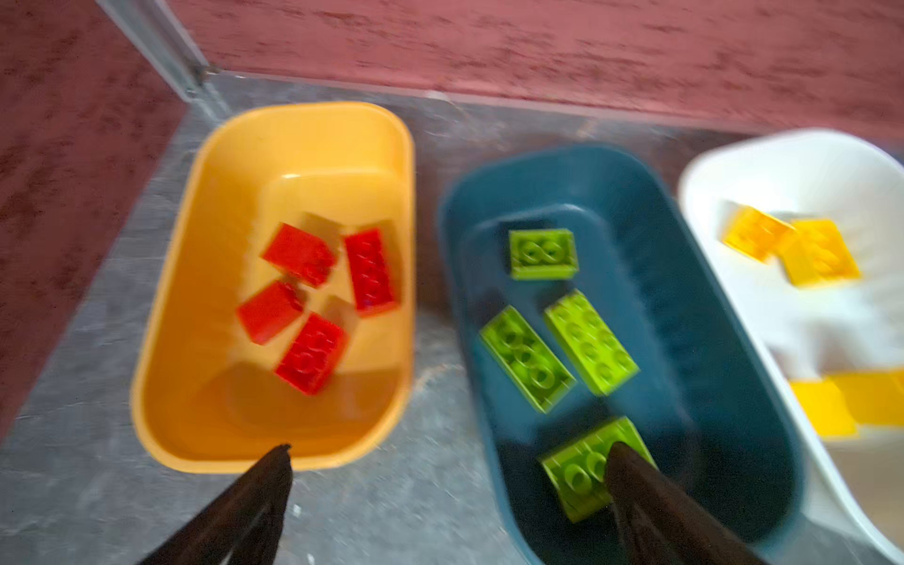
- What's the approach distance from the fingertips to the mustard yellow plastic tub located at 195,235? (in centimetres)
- About 16.0 cm along the axis.
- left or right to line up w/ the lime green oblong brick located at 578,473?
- Going by the photo, right.
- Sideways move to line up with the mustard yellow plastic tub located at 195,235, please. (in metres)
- 0.180 m to the left.
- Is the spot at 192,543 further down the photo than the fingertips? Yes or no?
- Yes.
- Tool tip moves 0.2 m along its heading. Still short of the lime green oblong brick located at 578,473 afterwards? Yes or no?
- No.
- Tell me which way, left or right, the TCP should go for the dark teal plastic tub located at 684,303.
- Right for the dark teal plastic tub located at 684,303.
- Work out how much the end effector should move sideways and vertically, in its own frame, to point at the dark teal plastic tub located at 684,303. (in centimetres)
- Aligning the claw with the dark teal plastic tub located at 684,303 in the tool frame takes 16.4 cm to the right and 2.4 cm down.
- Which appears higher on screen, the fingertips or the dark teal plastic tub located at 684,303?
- The dark teal plastic tub located at 684,303 is higher in the image.
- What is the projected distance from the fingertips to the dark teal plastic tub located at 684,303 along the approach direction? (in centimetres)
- 12.5 cm.
